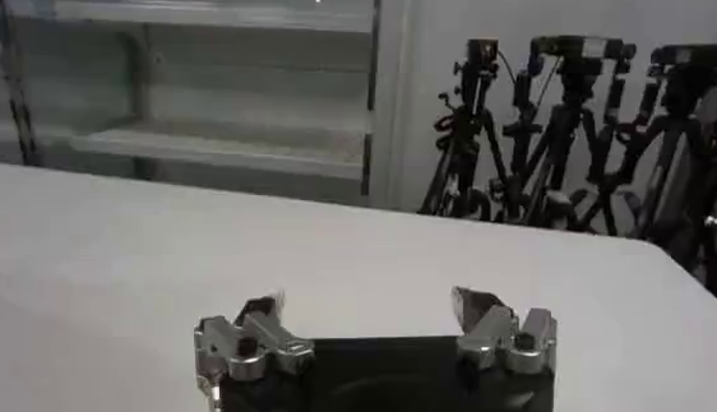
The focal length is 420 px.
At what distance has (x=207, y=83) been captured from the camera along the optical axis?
1.497 m

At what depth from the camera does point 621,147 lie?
1.314 m

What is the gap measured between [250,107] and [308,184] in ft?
1.097

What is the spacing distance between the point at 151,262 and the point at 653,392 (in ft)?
1.628

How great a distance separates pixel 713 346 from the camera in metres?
0.383

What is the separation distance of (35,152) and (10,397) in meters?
1.140

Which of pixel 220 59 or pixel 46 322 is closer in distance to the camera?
pixel 46 322

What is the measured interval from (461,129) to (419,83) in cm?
48.7

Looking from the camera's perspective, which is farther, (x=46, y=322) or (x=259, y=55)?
(x=259, y=55)

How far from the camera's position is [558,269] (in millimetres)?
507

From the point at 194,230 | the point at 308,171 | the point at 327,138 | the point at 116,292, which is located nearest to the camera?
the point at 116,292

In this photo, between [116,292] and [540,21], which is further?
[540,21]

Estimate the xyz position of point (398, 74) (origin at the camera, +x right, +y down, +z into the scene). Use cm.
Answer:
(13.9, -45.1, 145.9)

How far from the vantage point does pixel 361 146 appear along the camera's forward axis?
4.336ft

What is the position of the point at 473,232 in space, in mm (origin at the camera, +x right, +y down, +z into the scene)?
(164, 38, 597)

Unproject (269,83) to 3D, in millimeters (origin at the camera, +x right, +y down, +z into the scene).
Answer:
(-303, -418, 1453)

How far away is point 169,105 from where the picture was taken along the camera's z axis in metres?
1.551

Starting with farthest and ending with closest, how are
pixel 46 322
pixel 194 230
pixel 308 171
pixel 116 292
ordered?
pixel 308 171
pixel 194 230
pixel 116 292
pixel 46 322

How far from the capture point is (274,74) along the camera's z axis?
4.721 ft

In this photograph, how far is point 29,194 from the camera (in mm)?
649

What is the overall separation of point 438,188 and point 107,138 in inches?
39.45

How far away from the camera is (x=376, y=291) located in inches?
17.46

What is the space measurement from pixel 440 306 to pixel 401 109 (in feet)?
3.880
